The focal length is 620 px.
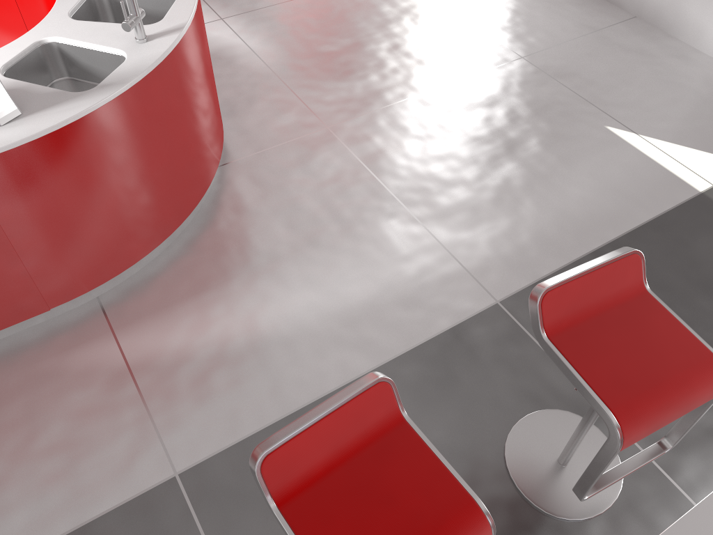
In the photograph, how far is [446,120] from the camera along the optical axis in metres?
3.63

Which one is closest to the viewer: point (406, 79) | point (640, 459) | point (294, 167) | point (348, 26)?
point (640, 459)

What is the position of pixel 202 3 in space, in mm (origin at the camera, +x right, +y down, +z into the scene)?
(-1138, -1944, 4555)

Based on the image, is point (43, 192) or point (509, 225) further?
point (509, 225)

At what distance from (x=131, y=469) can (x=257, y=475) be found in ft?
3.50

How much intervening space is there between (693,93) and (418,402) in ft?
9.36

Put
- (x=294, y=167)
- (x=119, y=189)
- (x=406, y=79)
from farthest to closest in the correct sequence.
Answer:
(x=406, y=79)
(x=294, y=167)
(x=119, y=189)

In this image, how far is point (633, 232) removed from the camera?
3.04 metres

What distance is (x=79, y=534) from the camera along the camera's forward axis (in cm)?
207

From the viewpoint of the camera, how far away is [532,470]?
2223 millimetres

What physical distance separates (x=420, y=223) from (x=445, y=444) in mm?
1162

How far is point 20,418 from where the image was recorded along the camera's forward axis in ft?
7.69

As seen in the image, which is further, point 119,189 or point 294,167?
point 294,167

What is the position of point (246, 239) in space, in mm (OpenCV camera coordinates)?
(-529, -136, 2979)

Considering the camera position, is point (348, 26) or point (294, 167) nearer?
point (294, 167)

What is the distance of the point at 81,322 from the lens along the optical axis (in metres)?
2.64

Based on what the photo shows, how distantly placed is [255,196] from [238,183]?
14cm

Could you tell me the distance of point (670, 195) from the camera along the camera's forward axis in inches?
127

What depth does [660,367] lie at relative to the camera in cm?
166

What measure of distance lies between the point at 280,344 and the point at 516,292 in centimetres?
108

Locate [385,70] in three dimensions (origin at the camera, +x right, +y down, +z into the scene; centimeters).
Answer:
(19, -128, 399)

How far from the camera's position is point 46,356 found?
2529 mm

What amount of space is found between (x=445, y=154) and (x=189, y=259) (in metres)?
1.51
